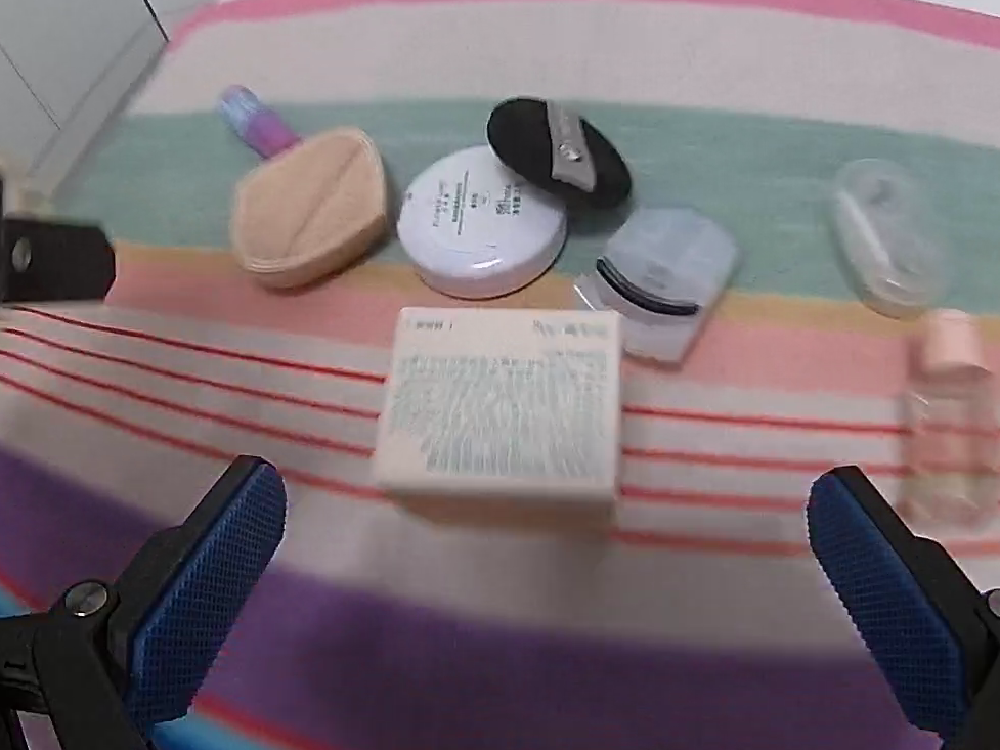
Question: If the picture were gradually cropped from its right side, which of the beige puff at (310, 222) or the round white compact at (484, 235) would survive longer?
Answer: The beige puff.

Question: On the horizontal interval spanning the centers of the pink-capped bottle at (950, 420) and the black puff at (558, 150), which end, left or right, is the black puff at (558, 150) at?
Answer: Left.

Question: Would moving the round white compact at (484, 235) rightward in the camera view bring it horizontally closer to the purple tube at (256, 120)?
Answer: No.

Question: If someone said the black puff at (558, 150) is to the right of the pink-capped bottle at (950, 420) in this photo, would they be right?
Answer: No.

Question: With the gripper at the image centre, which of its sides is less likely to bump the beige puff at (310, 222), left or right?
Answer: Right.

